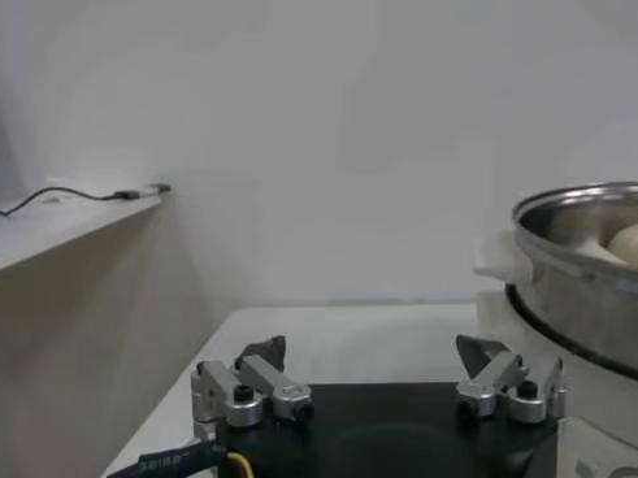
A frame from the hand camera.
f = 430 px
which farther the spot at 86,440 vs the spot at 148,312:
spot at 86,440
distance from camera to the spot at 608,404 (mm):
268
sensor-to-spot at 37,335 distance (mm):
870
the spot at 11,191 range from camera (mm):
788
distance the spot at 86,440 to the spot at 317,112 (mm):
841
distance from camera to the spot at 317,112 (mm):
642
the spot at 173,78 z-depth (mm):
673
